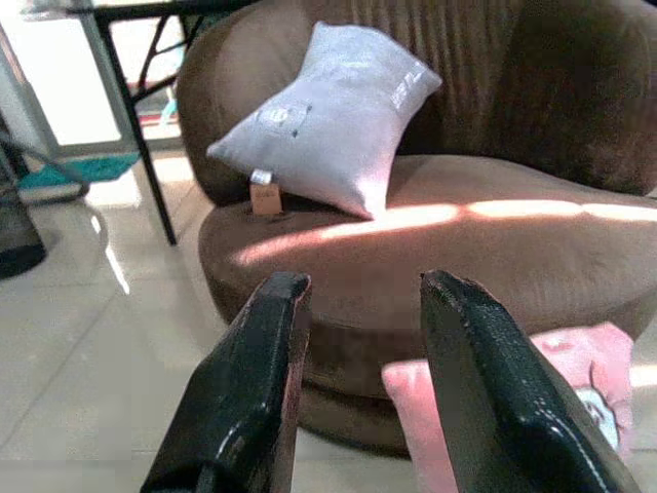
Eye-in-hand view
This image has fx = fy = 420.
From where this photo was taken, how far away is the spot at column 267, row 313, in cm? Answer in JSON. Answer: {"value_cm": 7.4}
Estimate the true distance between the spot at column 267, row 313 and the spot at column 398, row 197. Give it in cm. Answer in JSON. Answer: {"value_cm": 60.0}
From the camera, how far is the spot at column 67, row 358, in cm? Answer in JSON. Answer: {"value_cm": 99.8}
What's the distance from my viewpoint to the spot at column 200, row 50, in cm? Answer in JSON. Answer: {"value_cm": 75.8}
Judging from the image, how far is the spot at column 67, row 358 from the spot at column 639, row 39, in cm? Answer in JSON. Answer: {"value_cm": 130.2}
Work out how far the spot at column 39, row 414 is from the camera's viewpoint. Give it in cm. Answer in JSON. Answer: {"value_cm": 87.6}
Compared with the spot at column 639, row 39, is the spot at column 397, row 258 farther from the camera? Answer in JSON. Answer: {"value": false}
